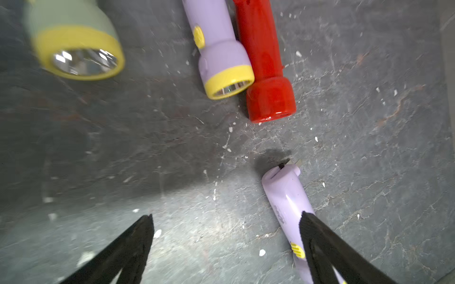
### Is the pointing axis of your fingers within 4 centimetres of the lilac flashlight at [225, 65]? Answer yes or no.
no

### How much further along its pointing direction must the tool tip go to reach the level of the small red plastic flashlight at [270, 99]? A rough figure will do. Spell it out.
eight centimetres

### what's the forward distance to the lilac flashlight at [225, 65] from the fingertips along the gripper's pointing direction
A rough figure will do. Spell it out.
seven centimetres

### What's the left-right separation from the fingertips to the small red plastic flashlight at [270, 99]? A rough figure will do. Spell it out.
four centimetres to the right

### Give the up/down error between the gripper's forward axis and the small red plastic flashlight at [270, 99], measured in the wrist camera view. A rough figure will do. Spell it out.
five centimetres up

